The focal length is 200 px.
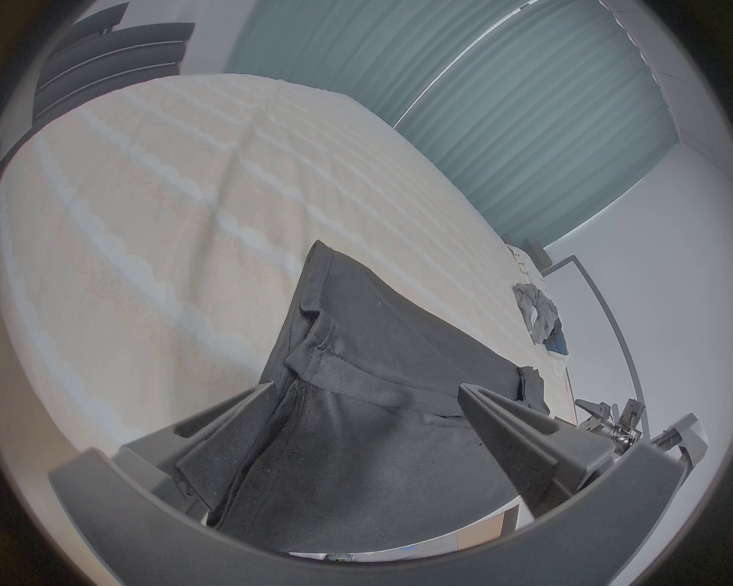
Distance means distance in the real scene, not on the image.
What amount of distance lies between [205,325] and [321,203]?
0.168m

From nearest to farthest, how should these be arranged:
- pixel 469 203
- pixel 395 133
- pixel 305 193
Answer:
1. pixel 305 193
2. pixel 395 133
3. pixel 469 203

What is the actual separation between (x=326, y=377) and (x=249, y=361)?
47 mm

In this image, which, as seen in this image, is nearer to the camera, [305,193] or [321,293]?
[321,293]

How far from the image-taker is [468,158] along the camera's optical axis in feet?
3.908

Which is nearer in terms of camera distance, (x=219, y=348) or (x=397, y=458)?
(x=219, y=348)

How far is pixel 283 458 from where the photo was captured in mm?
81

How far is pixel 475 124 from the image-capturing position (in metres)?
0.999

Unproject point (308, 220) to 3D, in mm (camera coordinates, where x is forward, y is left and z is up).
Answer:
(180, 54, 69)

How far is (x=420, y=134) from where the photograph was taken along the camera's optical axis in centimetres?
116.4

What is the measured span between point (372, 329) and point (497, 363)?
25.0 cm

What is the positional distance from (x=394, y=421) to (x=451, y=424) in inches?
2.71

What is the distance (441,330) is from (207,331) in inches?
8.18

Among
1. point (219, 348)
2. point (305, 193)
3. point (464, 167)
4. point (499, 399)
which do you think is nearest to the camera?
point (499, 399)

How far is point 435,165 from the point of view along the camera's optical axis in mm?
1298

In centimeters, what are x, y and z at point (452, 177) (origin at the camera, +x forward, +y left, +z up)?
(133.1, -67.6, 89.0)

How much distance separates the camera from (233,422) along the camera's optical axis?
5.5 cm

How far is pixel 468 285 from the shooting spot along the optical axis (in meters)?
0.350

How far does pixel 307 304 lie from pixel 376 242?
5.22 inches

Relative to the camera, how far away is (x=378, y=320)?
0.155 m

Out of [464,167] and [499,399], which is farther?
[464,167]

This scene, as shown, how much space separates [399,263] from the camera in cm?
24.0

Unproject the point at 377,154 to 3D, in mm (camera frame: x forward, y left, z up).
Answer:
(424, -30, 338)
